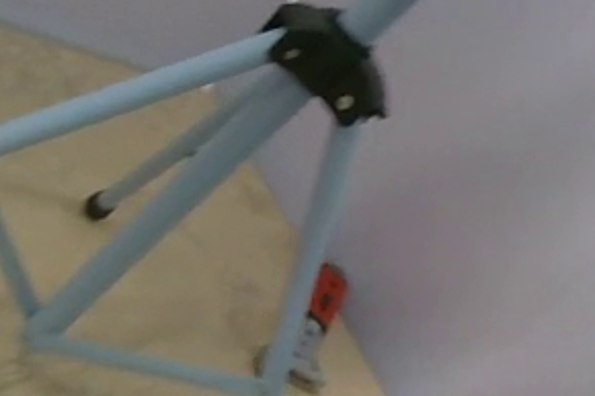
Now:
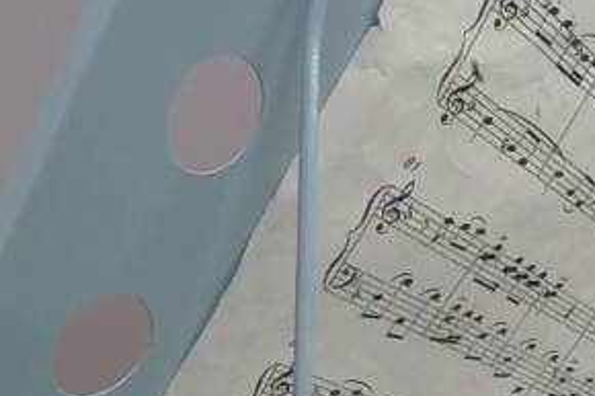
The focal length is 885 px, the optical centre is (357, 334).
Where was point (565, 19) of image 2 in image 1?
out of view
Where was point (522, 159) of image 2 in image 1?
out of view
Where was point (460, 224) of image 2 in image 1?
out of view
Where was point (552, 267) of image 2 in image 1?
out of view
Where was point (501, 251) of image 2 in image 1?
out of view
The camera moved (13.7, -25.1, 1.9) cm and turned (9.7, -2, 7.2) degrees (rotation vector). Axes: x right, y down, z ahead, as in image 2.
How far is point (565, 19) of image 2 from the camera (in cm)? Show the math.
Same point in image 1: out of view, so can't triangulate
Depth by eye ≈ 18.1 cm
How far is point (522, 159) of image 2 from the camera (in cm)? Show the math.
Same point in image 1: out of view, so can't triangulate
Depth by eye ≈ 19.2 cm
